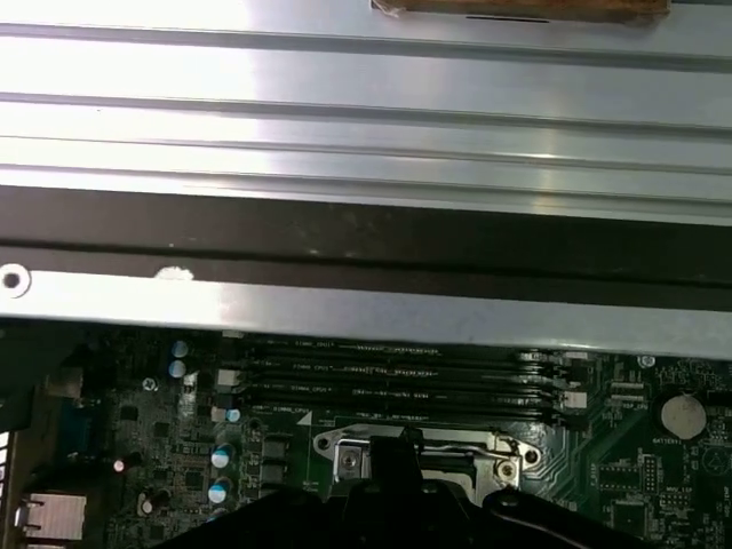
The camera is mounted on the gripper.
[request] What's the z-distance of pixel (482, 148) from the camera?
[reply] approximately 9.6 inches
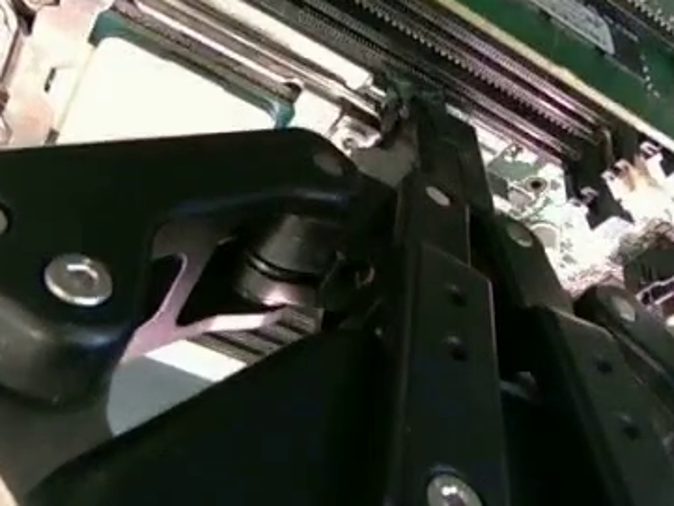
[request] What's the z-distance of pixel (628, 131) from the camera?
[reply] approximately 5.7 inches
